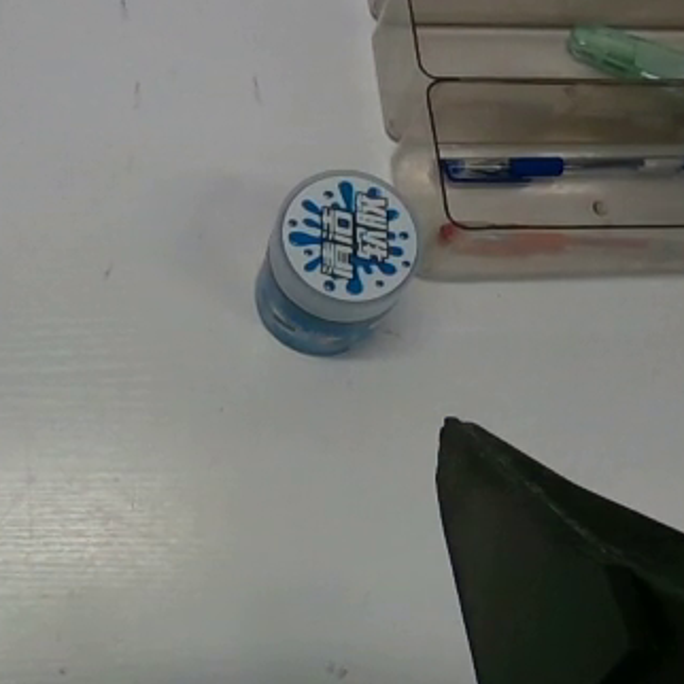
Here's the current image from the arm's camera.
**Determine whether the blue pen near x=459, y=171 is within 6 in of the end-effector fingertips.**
no

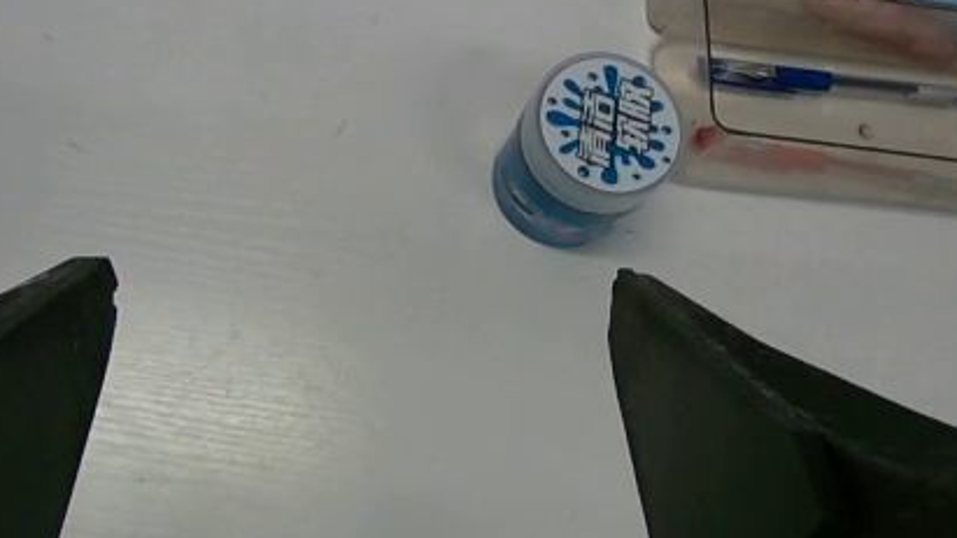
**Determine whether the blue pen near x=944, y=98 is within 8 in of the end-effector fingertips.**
no

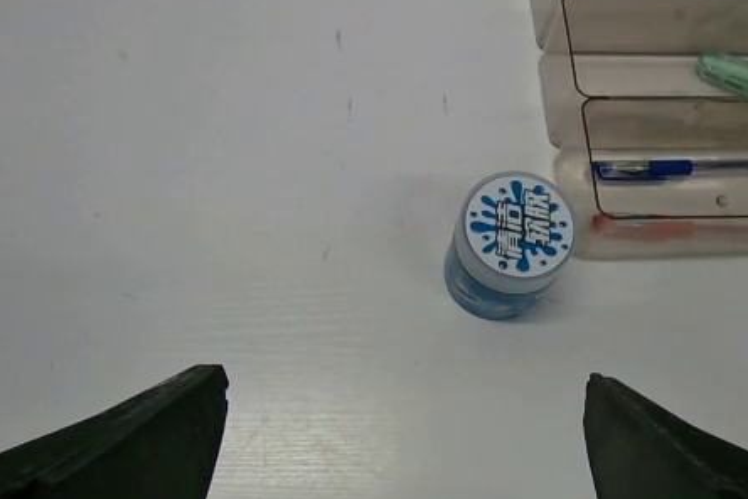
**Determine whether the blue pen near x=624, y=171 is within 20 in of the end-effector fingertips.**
yes

